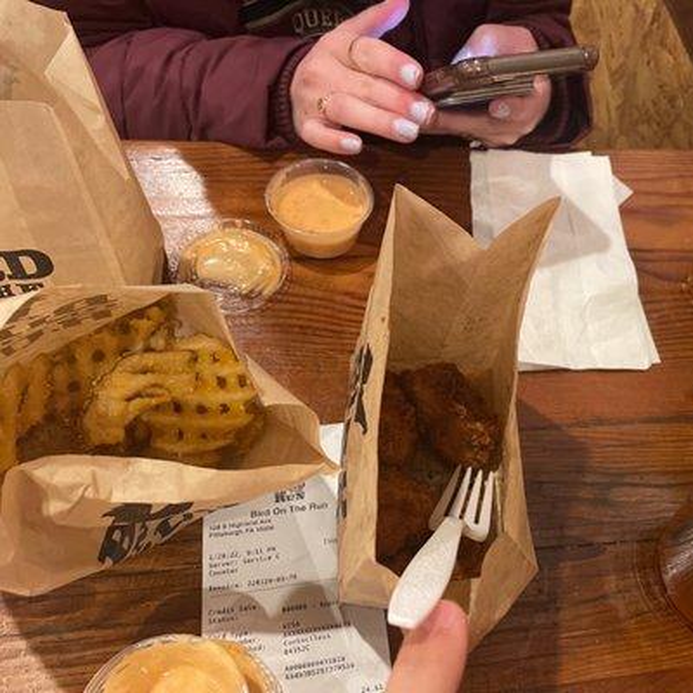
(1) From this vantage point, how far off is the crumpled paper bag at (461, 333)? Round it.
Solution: The camera sees the crumpled paper bag at (461, 333) at a depth of 0.63 meters.
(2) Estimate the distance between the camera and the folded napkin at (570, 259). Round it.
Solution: The z-distance from the camera to the folded napkin at (570, 259) is 0.72 meters.
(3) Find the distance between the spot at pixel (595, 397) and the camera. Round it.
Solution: The camera is separated from the spot at pixel (595, 397) by 0.67 meters.
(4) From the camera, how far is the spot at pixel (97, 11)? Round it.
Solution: The distance between the lens and the spot at pixel (97, 11) is 0.77 meters.
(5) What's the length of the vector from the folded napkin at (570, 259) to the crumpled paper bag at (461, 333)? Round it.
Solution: The straight-line distance between the folded napkin at (570, 259) and the crumpled paper bag at (461, 333) is 0.12 meters.
